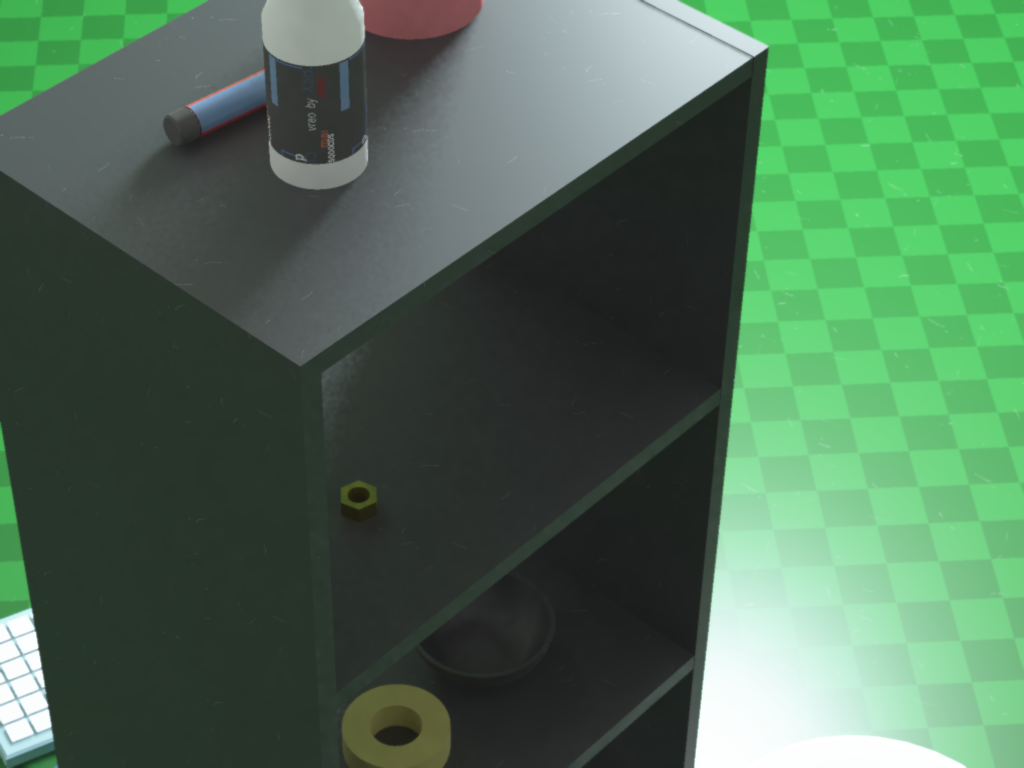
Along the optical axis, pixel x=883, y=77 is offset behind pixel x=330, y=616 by 1.3 m.
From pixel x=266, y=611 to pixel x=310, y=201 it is 0.2 m.
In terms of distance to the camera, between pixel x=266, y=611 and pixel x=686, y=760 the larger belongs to pixel x=686, y=760.
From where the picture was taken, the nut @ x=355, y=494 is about 1.4 m away.
